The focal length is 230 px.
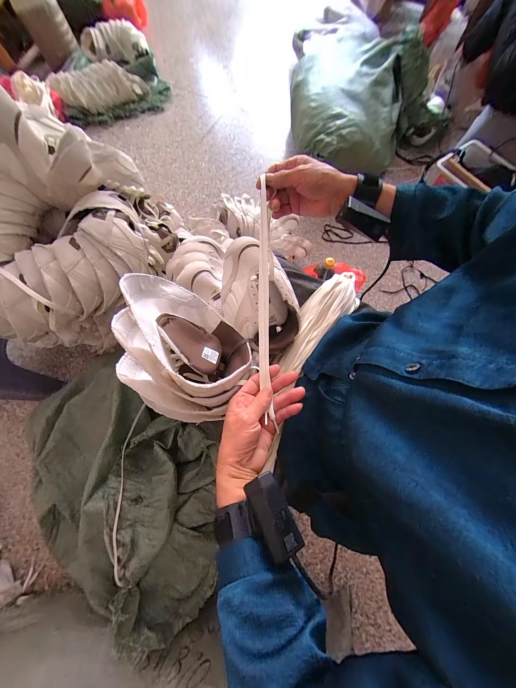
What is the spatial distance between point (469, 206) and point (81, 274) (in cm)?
62.3

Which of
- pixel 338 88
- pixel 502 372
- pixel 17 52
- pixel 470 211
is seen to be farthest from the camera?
pixel 17 52

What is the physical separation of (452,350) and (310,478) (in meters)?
0.266

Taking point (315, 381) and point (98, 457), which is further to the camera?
point (98, 457)

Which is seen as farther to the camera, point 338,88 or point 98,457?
point 338,88

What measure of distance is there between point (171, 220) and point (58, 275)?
34.0 cm

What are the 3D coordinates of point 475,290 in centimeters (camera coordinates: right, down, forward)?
(22.6, -5.5, 23.8)

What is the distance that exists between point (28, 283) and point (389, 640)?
1232 millimetres

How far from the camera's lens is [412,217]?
1.105 feet

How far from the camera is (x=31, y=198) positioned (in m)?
0.429

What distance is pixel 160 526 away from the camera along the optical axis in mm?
532

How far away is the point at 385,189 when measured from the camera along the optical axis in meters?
0.330

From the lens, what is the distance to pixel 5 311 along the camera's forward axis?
41.7cm

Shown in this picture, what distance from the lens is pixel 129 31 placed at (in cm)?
133.1

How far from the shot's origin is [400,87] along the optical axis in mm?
972

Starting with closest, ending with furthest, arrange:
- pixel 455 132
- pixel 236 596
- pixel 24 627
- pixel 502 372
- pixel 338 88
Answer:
1. pixel 502 372
2. pixel 236 596
3. pixel 24 627
4. pixel 338 88
5. pixel 455 132

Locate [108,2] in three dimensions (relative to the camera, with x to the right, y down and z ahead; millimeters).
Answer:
(-914, -2084, 1399)

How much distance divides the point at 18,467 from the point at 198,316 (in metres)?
0.928

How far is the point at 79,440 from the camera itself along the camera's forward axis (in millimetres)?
622

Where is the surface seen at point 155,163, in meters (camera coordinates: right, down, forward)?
(-0.517, -0.912, 1.160)

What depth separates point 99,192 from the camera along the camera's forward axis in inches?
17.57

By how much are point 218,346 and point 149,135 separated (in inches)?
58.13

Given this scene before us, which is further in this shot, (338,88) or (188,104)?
(188,104)
